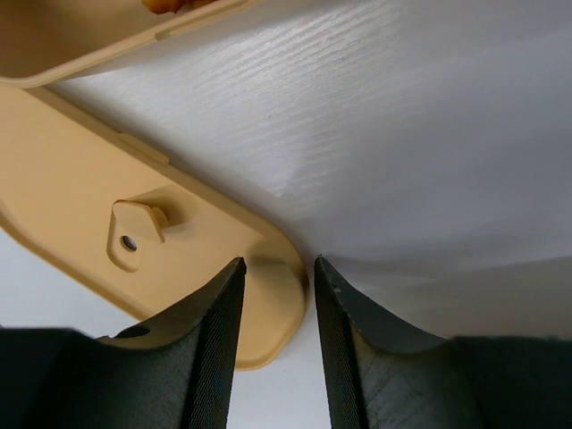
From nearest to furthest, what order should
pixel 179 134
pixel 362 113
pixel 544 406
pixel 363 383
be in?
pixel 544 406
pixel 363 383
pixel 362 113
pixel 179 134

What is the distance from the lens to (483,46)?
0.095 m

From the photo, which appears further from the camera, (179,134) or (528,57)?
(179,134)

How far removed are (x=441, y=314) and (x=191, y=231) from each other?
11.2cm

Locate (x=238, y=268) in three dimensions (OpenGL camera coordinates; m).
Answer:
(-0.018, -0.020, -0.134)

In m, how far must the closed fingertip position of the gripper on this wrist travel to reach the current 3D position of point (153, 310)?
0.093

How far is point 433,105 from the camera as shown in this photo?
0.348 ft

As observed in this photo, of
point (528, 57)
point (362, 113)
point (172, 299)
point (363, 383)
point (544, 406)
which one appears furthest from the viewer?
point (172, 299)

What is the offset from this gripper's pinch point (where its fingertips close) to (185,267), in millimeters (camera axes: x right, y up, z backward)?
(-46, -5, -23)

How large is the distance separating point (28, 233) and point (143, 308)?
0.081m

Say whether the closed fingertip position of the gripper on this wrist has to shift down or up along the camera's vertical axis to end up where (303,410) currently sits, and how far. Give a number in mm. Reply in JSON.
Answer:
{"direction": "down", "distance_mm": 93}

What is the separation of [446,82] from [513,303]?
8.5 centimetres

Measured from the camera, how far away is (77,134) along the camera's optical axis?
15.2cm

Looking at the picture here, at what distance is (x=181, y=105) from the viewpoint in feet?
0.442

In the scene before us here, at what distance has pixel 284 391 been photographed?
0.660 feet

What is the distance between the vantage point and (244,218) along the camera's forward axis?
145 mm

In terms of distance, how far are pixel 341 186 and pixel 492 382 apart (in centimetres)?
10.1

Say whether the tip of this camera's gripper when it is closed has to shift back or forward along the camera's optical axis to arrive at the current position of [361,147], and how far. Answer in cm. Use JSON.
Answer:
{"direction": "back", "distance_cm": 3.0}

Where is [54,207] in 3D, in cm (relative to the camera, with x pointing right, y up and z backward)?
(-12.2, 0.5, -18.3)

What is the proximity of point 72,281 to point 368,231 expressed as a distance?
0.630ft

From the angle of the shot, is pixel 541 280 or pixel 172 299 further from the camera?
pixel 172 299

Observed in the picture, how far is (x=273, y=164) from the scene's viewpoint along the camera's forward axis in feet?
0.439

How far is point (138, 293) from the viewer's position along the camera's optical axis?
19.5cm

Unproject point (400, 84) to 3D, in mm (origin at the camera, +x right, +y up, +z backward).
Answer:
(35, 41, -106)

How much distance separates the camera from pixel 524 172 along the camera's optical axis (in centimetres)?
10.7

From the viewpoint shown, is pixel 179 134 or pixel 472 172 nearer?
pixel 472 172

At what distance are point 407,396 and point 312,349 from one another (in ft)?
0.439
